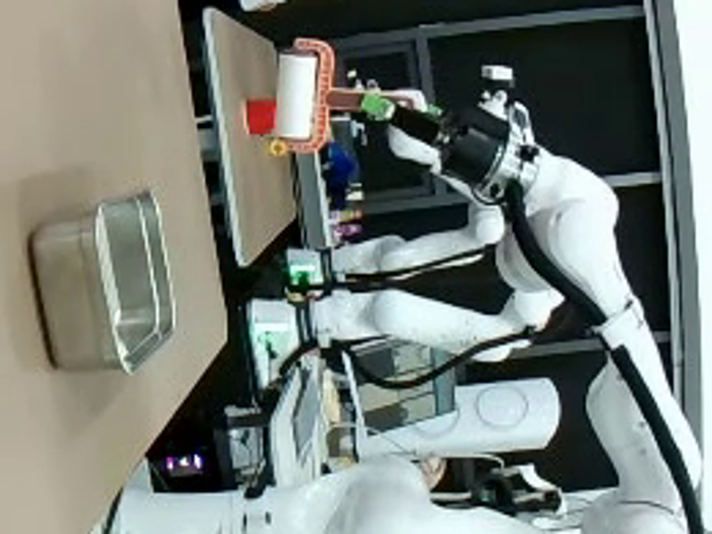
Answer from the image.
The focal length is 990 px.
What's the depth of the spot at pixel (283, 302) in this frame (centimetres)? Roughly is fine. About 243 centimetres.
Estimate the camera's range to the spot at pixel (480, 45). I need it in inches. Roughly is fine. About 189 inches.
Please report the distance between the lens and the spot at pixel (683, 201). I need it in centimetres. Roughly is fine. About 478 centimetres.
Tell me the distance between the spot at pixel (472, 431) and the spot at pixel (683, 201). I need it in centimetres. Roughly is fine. About 159 centimetres.
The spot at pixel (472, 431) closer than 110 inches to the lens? No.
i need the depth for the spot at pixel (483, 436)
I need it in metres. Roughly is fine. About 4.42 metres.
